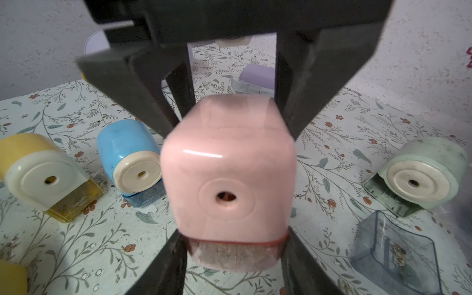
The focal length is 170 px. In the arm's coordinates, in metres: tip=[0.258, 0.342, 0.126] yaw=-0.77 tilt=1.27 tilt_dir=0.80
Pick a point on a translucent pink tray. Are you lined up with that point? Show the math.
Translucent pink tray: pixel (233, 255)
Spot straight below the gripper: (235, 238)
Error right in the picture ≈ 0.000 m
Error up in the picture ≈ -0.010 m
Picture right, in the arm's axes = (cos(yaw), sin(yaw)) = (cos(-0.77), sin(-0.77)) = (0.718, -0.696)
Picture up, in the arm's axes = (-sin(yaw), cos(yaw)) = (0.696, 0.718)
Move = error right × picture right + error up × picture up = 0.000 × (0.718, -0.696) + (-0.010) × (0.696, 0.718) = (-0.007, -0.007) m
New position = tip + move = (0.258, 0.342) + (-0.007, -0.007) = (0.251, 0.335) m
Distance to move = √((-0.007)² + (-0.007)²) = 0.010 m
Lined up (within 0.02 m)? 0.010 < 0.02, so yes
